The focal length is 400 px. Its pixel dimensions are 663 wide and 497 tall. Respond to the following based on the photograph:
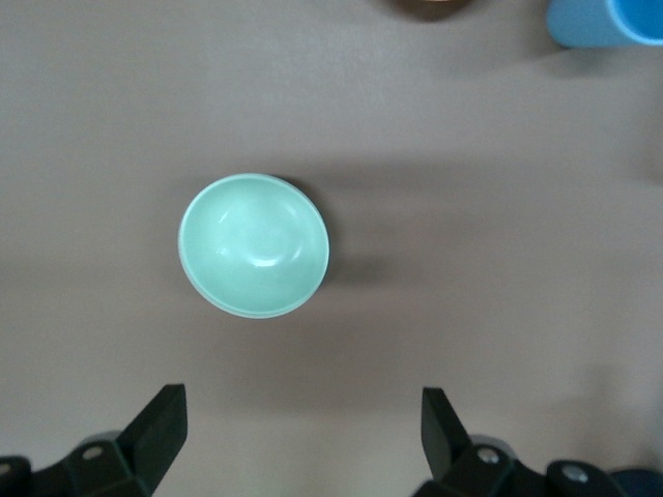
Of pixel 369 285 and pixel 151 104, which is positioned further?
pixel 369 285

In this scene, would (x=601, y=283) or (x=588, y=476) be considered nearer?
(x=588, y=476)

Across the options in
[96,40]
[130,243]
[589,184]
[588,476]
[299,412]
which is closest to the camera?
[588,476]

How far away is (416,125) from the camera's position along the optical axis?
1.221ft

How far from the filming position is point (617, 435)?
1.604ft

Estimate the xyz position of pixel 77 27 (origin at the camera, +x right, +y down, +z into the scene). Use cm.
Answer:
(-22.5, -19.6, 34.9)

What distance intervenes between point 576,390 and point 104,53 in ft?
2.00

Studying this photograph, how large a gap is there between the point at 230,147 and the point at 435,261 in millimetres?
235

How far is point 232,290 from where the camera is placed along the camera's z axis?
39.5cm

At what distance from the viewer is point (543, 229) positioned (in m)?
0.40

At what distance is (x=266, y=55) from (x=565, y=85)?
0.884ft

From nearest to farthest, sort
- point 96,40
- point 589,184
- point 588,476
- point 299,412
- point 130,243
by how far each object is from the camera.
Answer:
point 588,476, point 96,40, point 589,184, point 130,243, point 299,412

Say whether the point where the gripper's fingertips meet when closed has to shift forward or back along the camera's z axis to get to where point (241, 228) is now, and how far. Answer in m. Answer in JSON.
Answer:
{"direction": "forward", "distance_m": 0.233}

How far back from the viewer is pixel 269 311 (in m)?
0.38

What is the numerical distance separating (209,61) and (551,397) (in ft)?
1.70

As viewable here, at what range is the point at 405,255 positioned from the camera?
415 millimetres

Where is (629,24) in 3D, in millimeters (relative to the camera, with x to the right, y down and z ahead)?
(235, -180, 318)

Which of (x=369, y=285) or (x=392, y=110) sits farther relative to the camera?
(x=369, y=285)

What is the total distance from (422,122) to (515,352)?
27.7 centimetres

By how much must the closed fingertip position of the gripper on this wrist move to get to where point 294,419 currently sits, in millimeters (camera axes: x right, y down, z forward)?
(-37, 148, 324)

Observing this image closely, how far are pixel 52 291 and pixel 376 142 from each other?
0.38m

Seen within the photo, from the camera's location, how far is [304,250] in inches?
15.68

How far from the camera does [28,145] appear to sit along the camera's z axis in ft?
1.26

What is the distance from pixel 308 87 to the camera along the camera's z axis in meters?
0.36

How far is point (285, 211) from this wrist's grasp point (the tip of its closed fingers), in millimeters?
249

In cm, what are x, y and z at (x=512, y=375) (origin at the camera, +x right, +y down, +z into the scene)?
(20.6, 14.5, 46.2)

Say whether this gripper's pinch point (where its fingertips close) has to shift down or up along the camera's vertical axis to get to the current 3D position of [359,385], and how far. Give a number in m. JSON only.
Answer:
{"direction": "down", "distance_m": 0.099}
